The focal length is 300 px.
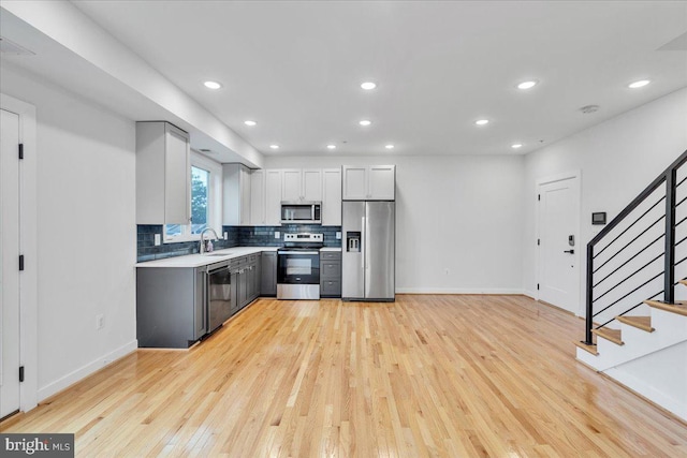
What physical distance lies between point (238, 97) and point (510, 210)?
5075mm

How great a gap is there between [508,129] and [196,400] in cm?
476

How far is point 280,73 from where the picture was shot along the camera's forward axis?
8.94ft

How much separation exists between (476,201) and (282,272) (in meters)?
3.85

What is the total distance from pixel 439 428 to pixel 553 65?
2.98 meters

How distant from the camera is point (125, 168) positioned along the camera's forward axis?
3.05 meters

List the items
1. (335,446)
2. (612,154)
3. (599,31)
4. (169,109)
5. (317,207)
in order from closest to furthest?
(335,446) → (599,31) → (169,109) → (612,154) → (317,207)

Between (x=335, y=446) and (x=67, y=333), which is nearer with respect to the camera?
(x=335, y=446)

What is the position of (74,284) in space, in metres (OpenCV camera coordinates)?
(-2.21, 0.46, 2.49)

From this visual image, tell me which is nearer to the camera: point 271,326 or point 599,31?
point 599,31

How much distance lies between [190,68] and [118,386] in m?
2.72

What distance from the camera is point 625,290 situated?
3.54m

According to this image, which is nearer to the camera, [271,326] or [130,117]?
[130,117]

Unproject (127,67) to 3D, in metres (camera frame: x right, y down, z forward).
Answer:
(-1.66, -1.25, 2.33)

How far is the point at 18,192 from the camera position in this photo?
2062 millimetres

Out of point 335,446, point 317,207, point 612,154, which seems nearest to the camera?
point 335,446

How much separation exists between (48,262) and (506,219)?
6345 mm

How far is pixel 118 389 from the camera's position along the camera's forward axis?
2383 millimetres

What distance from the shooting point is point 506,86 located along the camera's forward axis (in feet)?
9.72

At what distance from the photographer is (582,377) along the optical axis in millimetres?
2609

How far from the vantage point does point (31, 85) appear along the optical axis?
217 centimetres

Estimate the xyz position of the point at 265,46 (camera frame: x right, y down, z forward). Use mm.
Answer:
(-595, -1395, 2316)

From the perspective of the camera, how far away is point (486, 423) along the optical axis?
200cm
